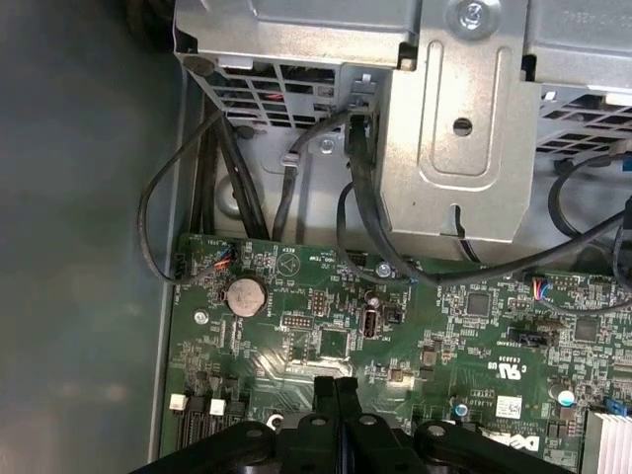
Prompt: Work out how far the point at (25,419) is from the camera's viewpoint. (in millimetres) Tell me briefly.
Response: From the lens, the point at (25,419) is about 112 millimetres away.

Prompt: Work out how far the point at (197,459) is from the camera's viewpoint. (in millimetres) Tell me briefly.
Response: From the lens, the point at (197,459) is about 92 millimetres away.

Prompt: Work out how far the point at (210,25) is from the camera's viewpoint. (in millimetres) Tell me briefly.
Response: From the lens, the point at (210,25) is about 128 millimetres away.

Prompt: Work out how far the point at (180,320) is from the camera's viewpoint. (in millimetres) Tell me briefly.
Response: From the lens, the point at (180,320) is about 211 millimetres away.

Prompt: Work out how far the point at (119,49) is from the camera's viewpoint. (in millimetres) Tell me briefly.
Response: From the lens, the point at (119,49) is about 141 millimetres away.

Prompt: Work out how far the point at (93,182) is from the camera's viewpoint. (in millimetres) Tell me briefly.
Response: From the lens, the point at (93,182) is about 134 millimetres away.

